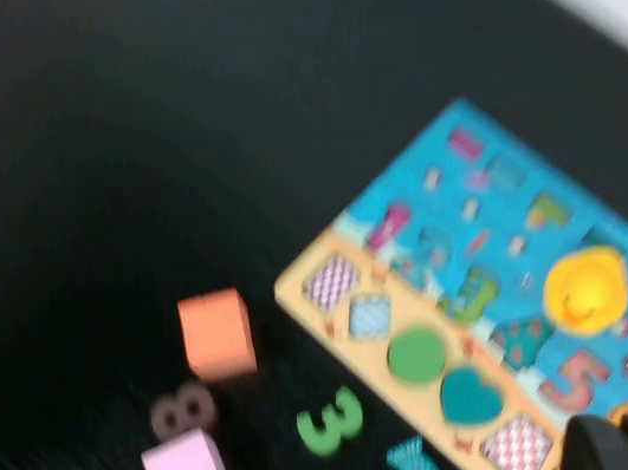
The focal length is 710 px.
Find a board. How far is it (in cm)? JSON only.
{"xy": [473, 180], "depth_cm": 49.8}
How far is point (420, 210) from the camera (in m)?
0.491
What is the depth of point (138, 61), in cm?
55.1
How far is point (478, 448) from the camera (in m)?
0.429
